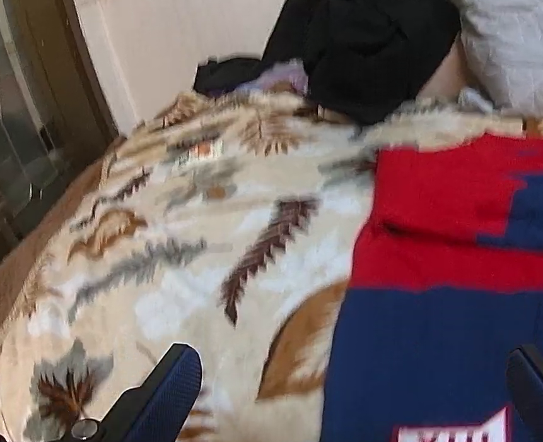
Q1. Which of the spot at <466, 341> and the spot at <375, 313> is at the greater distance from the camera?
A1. the spot at <375, 313>

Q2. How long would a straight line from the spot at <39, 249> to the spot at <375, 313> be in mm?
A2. 564 millimeters

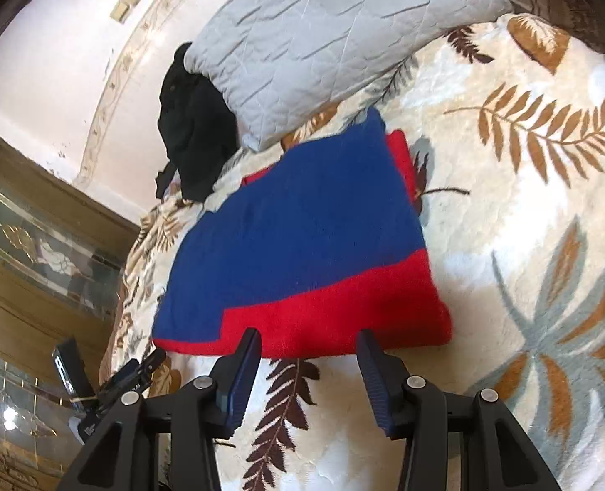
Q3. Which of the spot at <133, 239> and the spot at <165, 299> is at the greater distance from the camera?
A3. the spot at <133, 239>

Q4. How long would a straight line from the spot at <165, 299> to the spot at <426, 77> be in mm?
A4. 499 millimeters

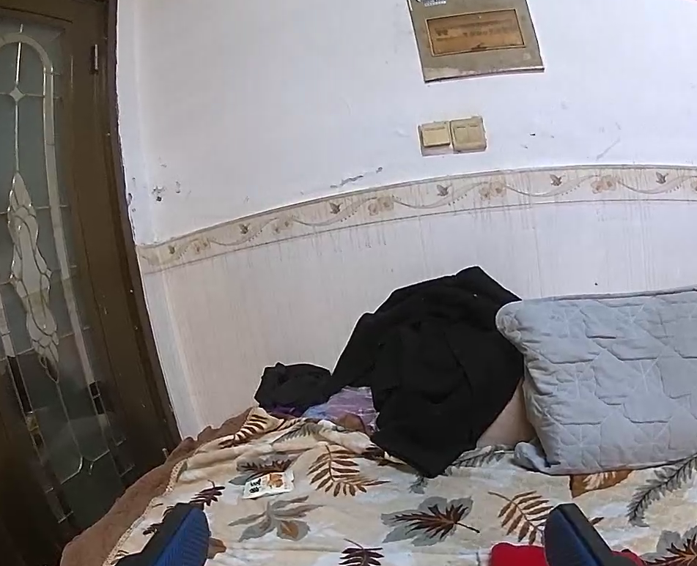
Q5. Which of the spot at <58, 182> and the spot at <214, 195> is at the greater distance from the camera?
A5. the spot at <214, 195>

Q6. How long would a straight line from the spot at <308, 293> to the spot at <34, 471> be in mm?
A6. 917 millimeters

